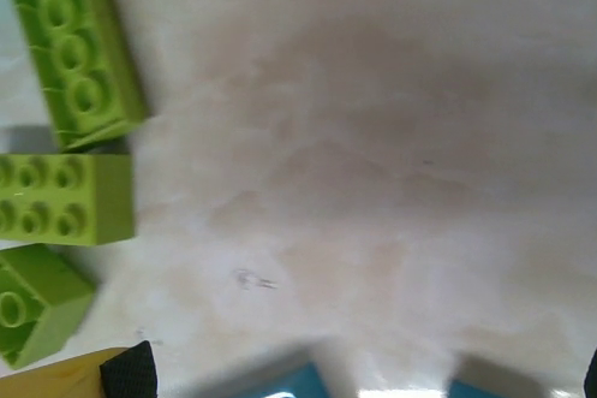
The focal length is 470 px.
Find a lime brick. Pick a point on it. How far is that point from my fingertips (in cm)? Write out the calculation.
Where the fingertips would meet: at (368, 371), depth ≈ 9.3 cm
Lime brick: at (70, 24), depth ≈ 16.5 cm
Forward = object depth - fingertip depth = 16.5 - 9.3 = 7.2 cm
Right of the fingertips ≈ -10.5 cm
Down from the fingertips ≈ -9.5 cm
Straight-line distance = √(forward² + right² + down²) = √(7.2² + (-10.5)² + (-9.5)²) = 15.9 cm
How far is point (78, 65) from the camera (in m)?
0.164
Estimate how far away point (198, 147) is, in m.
0.167
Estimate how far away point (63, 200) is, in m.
0.161
